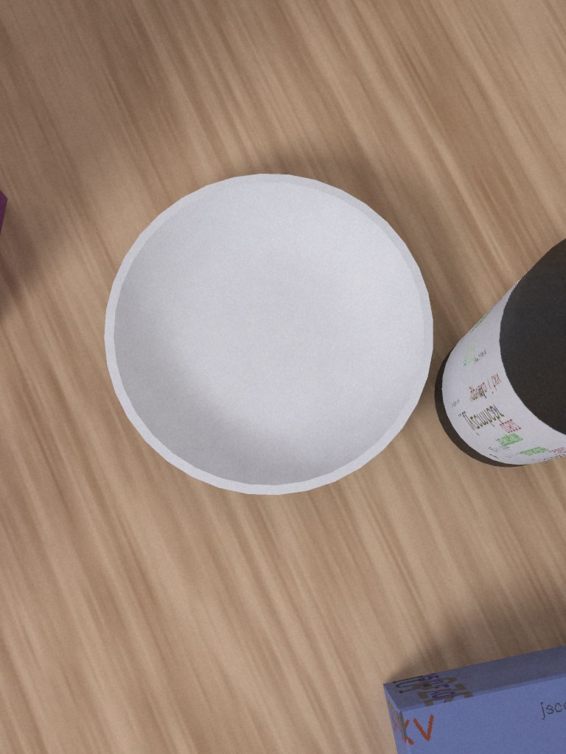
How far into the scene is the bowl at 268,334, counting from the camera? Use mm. 294
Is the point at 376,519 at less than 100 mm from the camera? no
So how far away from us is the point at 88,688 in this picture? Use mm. 278
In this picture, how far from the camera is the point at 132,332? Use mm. 283
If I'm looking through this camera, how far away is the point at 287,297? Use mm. 296
